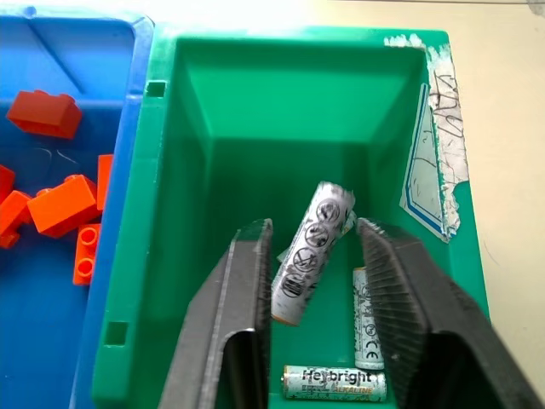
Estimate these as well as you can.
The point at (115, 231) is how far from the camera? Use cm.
11.9cm
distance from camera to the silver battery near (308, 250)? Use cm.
13.3cm
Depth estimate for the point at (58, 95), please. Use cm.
20.5cm
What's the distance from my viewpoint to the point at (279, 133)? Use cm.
19.8cm
